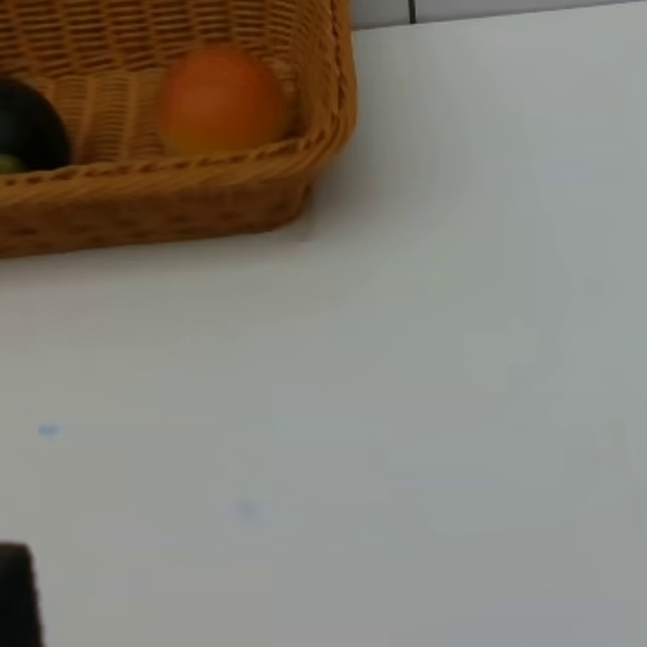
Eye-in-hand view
Prompt: What distance is the orange-red fruit from the robot's fingertips, in cm?
Response: about 44.9 cm

